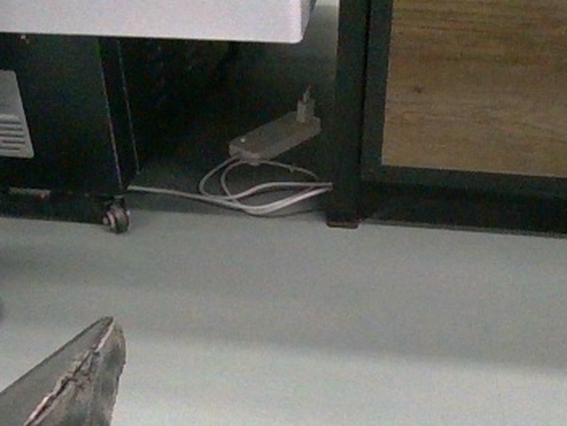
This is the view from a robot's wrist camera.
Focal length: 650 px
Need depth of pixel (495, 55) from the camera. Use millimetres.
906 millimetres.

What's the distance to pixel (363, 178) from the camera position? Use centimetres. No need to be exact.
103 centimetres.

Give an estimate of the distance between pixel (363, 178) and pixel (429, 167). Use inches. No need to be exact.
4 inches.

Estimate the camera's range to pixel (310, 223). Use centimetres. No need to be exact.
107 centimetres.

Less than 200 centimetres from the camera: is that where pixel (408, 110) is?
Yes.

